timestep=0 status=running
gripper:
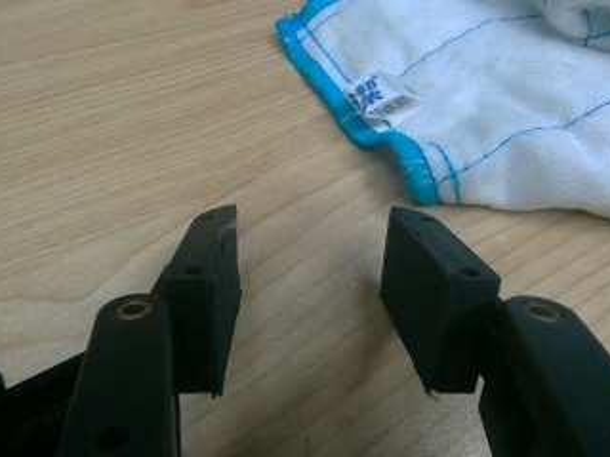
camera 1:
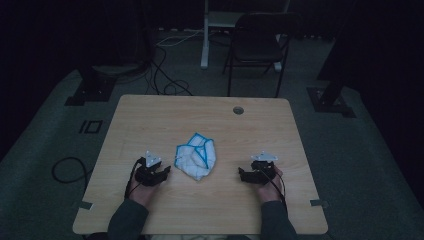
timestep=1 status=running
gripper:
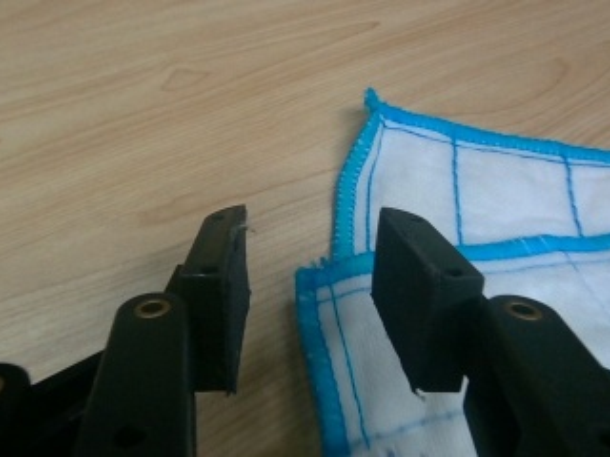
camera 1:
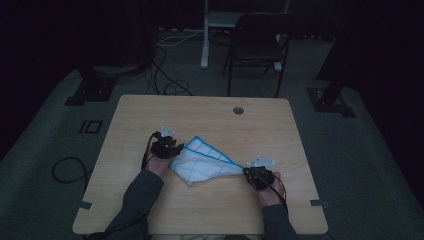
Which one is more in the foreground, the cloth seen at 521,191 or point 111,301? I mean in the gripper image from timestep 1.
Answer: Point 111,301.
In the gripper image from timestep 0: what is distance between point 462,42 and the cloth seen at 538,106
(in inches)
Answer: 1.3 inches.
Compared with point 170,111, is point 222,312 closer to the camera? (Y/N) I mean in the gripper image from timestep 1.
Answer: Y.
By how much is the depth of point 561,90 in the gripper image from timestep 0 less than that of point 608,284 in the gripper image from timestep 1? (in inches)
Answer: 1.2 inches.
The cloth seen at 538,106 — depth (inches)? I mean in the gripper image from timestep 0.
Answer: 4.8 inches.
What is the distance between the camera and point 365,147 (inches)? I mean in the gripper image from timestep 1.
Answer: 6.3 inches.
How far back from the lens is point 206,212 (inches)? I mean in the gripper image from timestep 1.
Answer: 5.6 inches.
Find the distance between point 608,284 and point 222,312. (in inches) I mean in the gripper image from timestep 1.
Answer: 5.7 inches.
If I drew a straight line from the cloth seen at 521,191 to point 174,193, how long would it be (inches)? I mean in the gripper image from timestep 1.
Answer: 5.2 inches.
